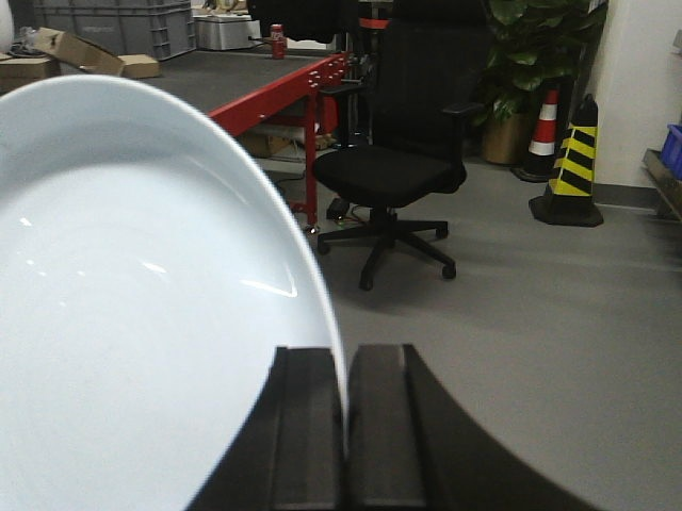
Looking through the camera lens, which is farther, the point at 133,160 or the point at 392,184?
the point at 392,184

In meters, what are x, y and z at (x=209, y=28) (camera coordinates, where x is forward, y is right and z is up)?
(2.478, -0.603, 0.982)

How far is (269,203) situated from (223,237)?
0.025m

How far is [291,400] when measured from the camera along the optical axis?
0.093 meters

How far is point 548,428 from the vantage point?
1466mm

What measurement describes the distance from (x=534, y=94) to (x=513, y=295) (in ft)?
5.044

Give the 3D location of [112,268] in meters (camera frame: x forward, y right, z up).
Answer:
(0.168, -0.072, -0.010)

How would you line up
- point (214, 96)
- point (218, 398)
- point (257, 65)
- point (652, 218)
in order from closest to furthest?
point (218, 398) → point (214, 96) → point (257, 65) → point (652, 218)

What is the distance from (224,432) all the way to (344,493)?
0.083 m

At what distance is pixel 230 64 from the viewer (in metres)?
2.227

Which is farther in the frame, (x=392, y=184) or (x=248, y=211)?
(x=392, y=184)

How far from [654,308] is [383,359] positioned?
2212 mm

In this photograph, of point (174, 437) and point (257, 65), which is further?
point (257, 65)

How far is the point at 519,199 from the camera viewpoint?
2848 mm

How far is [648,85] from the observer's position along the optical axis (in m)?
2.558

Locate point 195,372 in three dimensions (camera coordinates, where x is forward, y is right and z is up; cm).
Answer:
(15.6, -4.2, -4.0)

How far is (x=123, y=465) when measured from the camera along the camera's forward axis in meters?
0.156

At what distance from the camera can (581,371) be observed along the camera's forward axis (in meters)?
1.677

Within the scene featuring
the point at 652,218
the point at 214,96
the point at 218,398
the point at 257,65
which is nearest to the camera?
the point at 218,398

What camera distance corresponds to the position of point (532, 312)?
195.0cm

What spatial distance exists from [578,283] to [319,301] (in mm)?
2208

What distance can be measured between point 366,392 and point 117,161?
12.0cm

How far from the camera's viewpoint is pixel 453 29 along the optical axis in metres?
2.013
